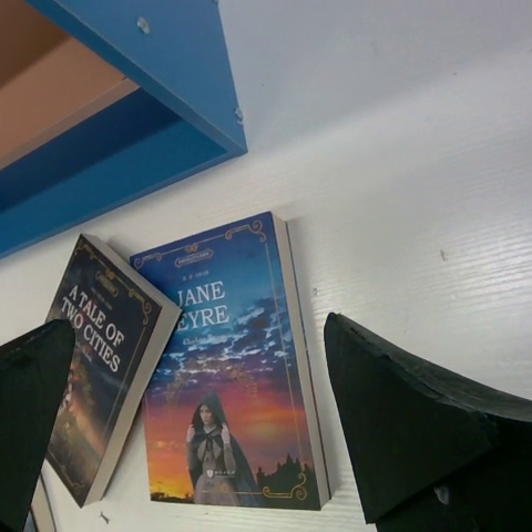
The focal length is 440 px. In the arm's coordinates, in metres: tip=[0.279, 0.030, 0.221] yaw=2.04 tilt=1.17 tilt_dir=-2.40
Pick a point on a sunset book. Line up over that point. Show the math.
Sunset book: at (231, 423)
Where the gripper would land: (349, 344)
Error right in the picture ≈ -0.081 m
Error up in the picture ≈ -0.054 m
Picture right, in the arm's axes = (cos(yaw), sin(yaw)) = (cos(2.04), sin(2.04)) = (-0.452, 0.892)
Picture up, in the arm's axes = (-sin(yaw), cos(yaw)) = (-0.892, -0.452)
Move = error right × picture right + error up × picture up = -0.081 × (-0.452, 0.892) + (-0.054) × (-0.892, -0.452) = (0.085, -0.048) m
New position = tip + move = (0.279, 0.030) + (0.085, -0.048) = (0.364, -0.018) m
Distance to move = √(0.085² + (-0.048)²) = 0.098 m
Lined up to begin with (within 0.02 m)? 0.098 ≥ 0.02, so no
